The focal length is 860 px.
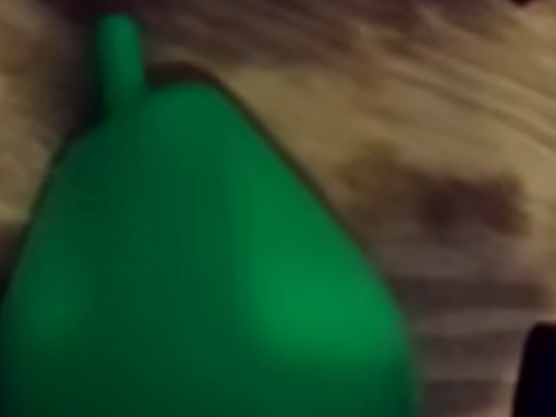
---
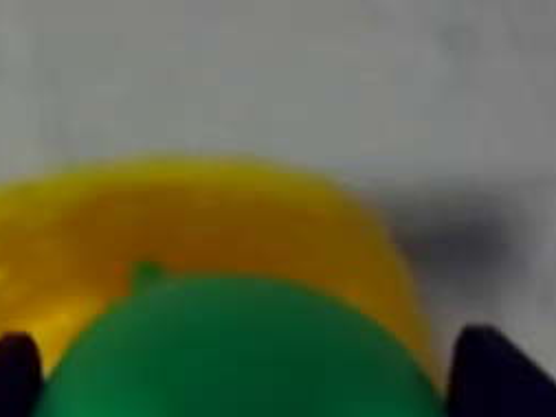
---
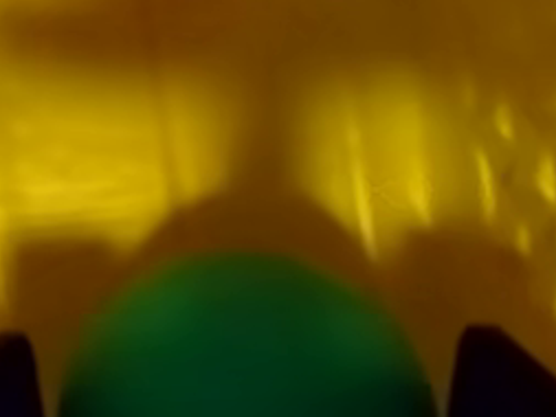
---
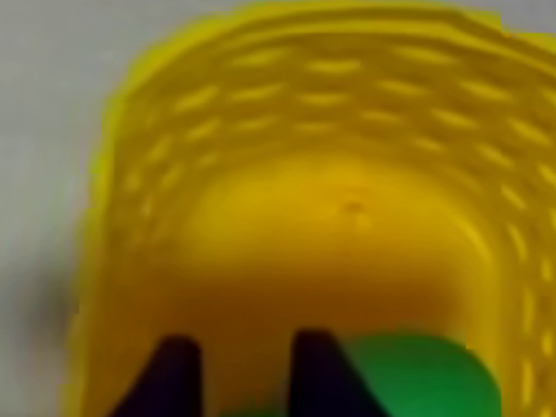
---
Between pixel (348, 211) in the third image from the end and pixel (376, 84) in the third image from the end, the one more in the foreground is pixel (348, 211) in the third image from the end.
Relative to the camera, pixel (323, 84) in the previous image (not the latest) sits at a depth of 7.6 inches.
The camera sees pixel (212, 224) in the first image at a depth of 4.3 inches.
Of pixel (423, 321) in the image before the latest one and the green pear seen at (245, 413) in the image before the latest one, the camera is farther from pixel (423, 321) in the image before the latest one.
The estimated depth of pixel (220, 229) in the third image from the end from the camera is 9.6 inches.
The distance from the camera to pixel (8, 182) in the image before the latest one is 7.3 inches.
